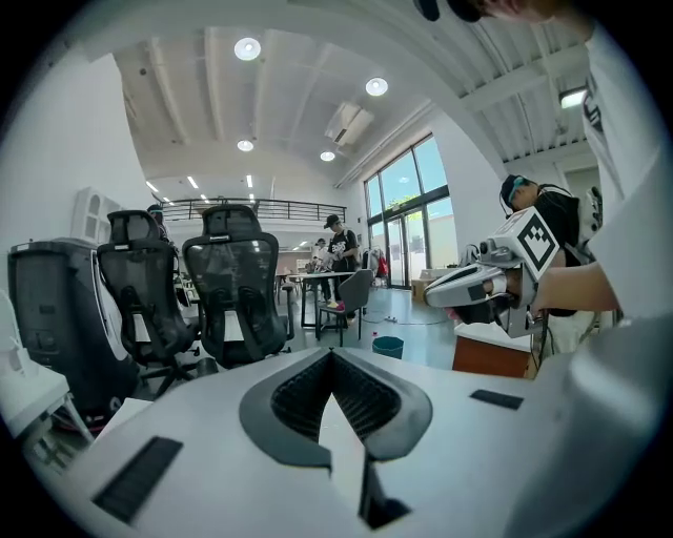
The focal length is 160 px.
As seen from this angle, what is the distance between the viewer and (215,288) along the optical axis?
713 millimetres

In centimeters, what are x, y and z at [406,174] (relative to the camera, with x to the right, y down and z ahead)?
(219.6, -286.0, 411.3)

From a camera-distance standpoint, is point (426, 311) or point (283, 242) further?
point (283, 242)

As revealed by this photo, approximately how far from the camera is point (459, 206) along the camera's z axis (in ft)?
8.733

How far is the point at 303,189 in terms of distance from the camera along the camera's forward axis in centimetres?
544.3

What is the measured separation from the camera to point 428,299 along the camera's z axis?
0.180 metres

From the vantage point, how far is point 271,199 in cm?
514.7

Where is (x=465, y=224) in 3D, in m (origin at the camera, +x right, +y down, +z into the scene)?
(2.652, -0.917, 2.591)

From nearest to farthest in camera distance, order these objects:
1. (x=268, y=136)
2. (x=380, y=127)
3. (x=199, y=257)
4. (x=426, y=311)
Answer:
(x=199, y=257) → (x=426, y=311) → (x=380, y=127) → (x=268, y=136)

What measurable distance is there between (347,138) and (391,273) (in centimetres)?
466.5

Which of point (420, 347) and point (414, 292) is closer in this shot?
point (420, 347)

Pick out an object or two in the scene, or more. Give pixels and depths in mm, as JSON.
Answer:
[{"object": "black chairs", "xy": [231, 282], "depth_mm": 730}]

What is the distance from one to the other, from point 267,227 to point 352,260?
3.991 meters

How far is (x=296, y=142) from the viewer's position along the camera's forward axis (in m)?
4.564

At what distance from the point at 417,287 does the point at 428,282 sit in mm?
315

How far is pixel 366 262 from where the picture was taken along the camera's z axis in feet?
17.479

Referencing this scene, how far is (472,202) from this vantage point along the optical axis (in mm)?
2386

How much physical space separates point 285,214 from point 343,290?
481.1cm
